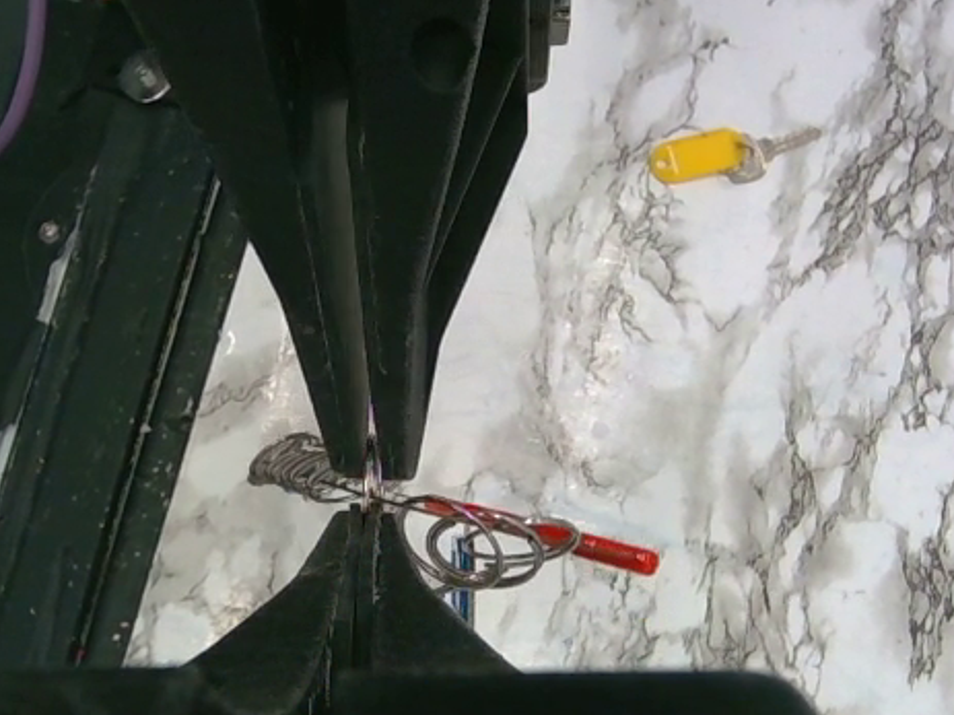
To place the yellow key at <705, 153> at the horizontal centre of the image, should we move it left or right?
Left

Which way in the frame, right or left, does the small silver key at <763, 151> need to be nudged to align with the gripper?
Left

